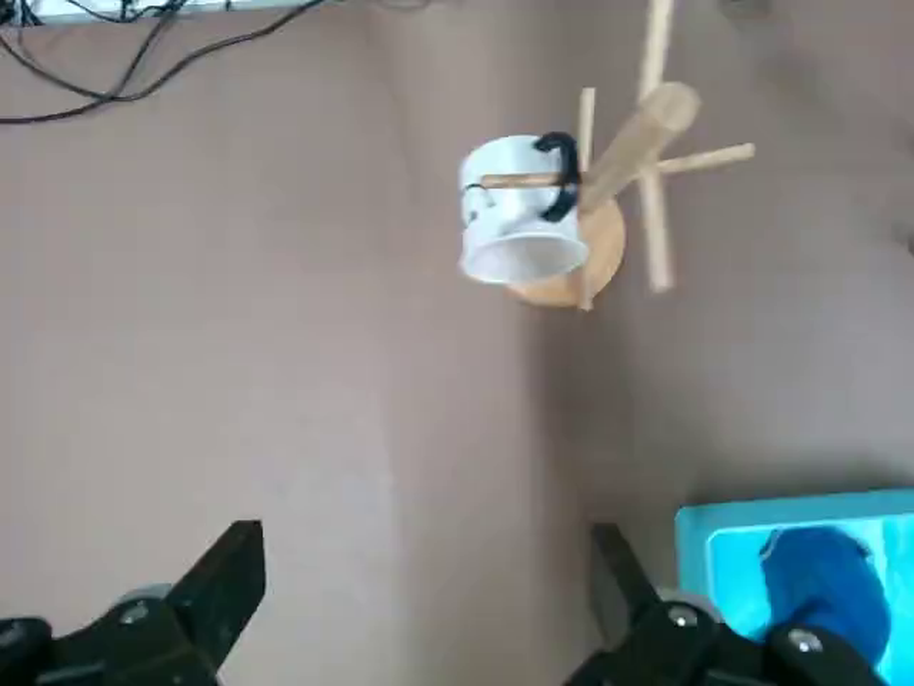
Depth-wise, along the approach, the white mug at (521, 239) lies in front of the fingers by 259 millimetres.
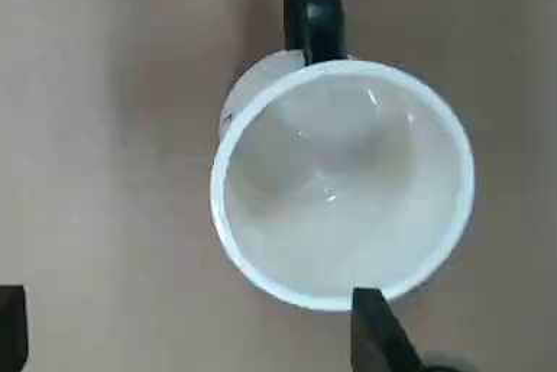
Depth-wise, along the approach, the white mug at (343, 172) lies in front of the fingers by 129 millimetres.
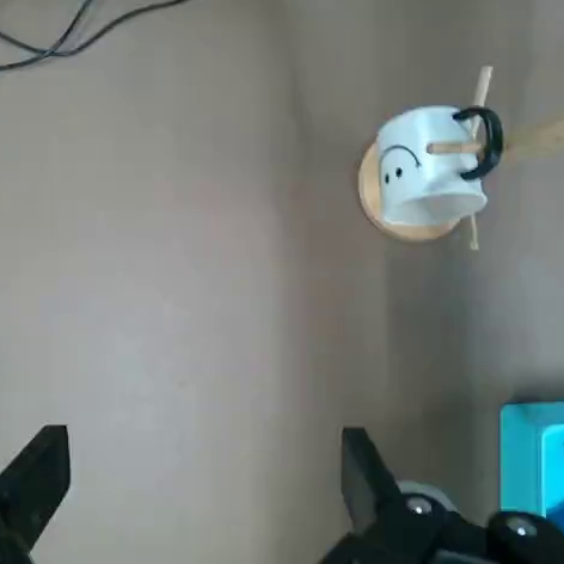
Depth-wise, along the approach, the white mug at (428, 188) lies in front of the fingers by 266 millimetres.
